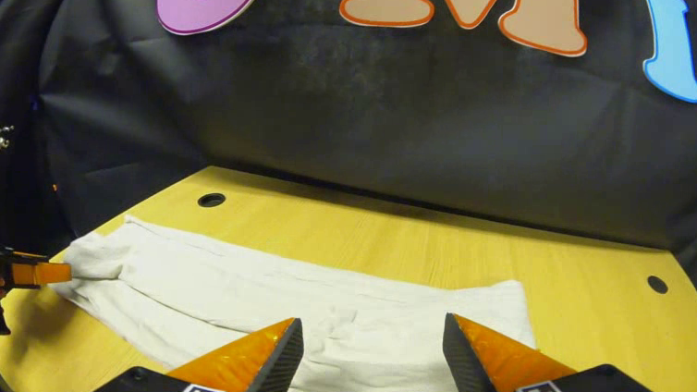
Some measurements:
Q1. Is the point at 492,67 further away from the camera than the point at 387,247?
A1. No.

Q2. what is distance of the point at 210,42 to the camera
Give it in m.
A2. 0.407 meters.

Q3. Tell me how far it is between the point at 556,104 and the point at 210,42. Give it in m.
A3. 0.580 meters.

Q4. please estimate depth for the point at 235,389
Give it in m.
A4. 0.077 meters.

